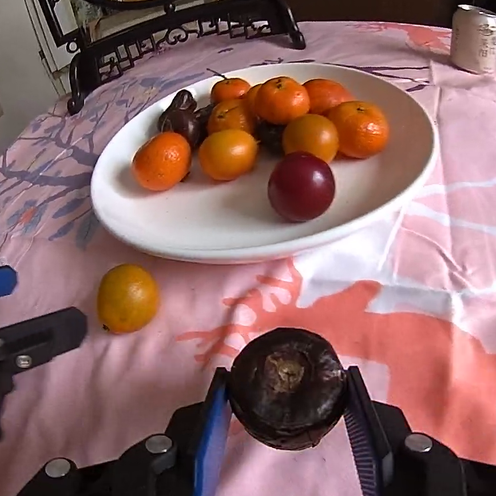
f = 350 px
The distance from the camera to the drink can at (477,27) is 29.3 centimeters.
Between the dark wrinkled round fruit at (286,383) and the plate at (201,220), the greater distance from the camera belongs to the plate.
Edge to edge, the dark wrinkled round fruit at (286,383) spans 3.6 centimeters.
